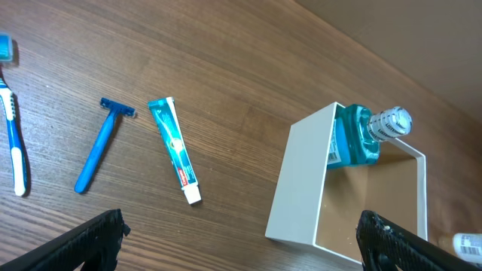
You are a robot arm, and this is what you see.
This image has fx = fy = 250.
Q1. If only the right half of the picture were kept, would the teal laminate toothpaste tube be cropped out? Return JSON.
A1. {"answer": "yes"}

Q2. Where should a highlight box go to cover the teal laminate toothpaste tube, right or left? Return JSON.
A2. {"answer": "left"}

